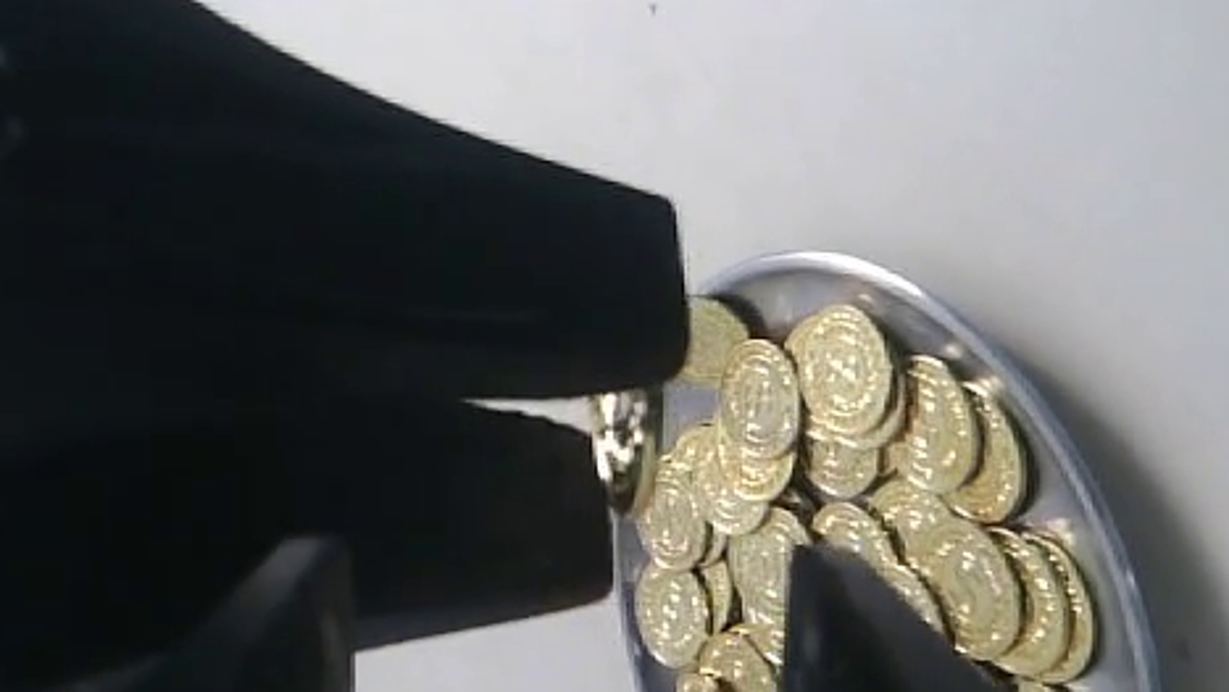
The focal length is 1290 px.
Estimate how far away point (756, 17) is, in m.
0.384
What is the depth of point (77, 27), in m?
0.126
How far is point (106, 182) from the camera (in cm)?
12.3
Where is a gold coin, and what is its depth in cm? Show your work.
Position in the image: (672, 611)
Opposite edges: (672, 572), (672, 667)
Apparent span = 667 − 572 = 95 px
Physical span ≈ 3.1 cm
Depth = focal length × physical span / apparent span = 1290 × 3.1 / 95 = 42.1 cm
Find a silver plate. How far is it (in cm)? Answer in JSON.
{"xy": [785, 285], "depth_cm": 36.8}
